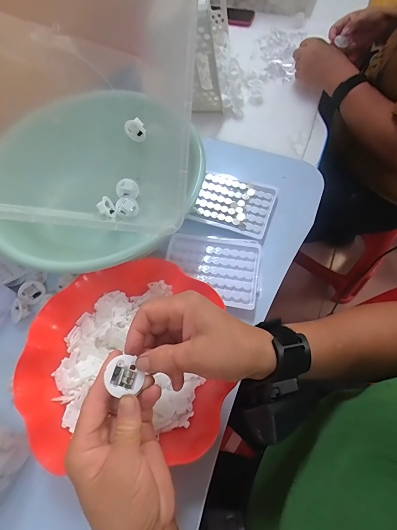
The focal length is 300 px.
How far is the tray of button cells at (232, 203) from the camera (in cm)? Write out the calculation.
Opposite edges: (198, 193), (270, 216)
Real size ~ 11.4 cm
Apparent size = sqrt((270 - 198)**2 + (216 - 193)**2) = 76 px
Distance from the camera = focal length * real size / apparent size = 300 * 11.4 / 76 = 45.0 cm
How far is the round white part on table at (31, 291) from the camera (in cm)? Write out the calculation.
Opposite edges: (17, 292), (45, 292)
Real size ~ 3.9 cm
Apparent size = 45 - 17 = 28 px
Distance from the camera = focal length * real size / apparent size = 300 * 3.9 / 28 = 41.8 cm
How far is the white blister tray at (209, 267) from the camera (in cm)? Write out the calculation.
Opposite edges: (165, 259), (259, 267)
Real size ~ 13.1 cm
Apparent size = sqrt((259 - 165)**2 + (267 - 259)**2) = 94 px
Distance from the camera = focal length * real size / apparent size = 300 * 13.1 / 94 = 41.8 cm
